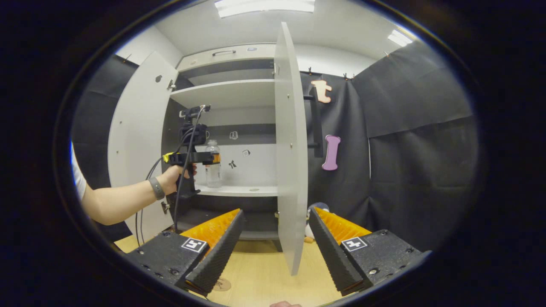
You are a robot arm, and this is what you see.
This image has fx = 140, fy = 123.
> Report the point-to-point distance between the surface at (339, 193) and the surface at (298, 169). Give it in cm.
94.9
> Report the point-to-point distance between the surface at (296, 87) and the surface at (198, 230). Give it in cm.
24.9
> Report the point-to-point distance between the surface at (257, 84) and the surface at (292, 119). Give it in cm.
35.7
